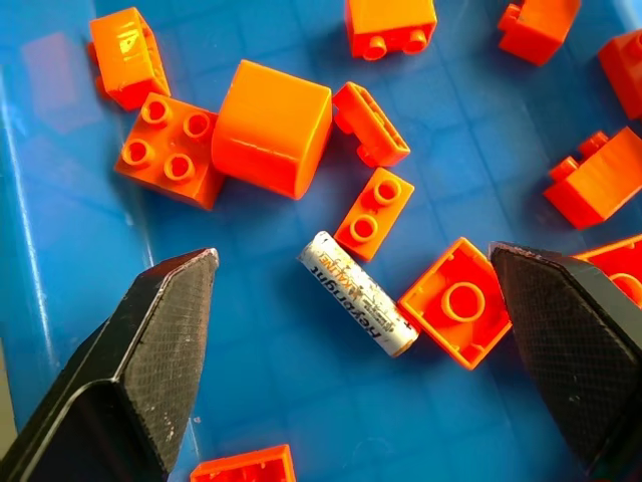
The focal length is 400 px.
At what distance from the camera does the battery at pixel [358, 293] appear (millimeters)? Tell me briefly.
About 126 mm from the camera.
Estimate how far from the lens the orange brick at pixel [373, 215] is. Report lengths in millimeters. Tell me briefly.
135 mm, roughly.
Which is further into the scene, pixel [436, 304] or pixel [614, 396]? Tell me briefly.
Pixel [436, 304], I'd say.
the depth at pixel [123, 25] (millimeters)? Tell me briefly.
Its depth is about 147 mm.
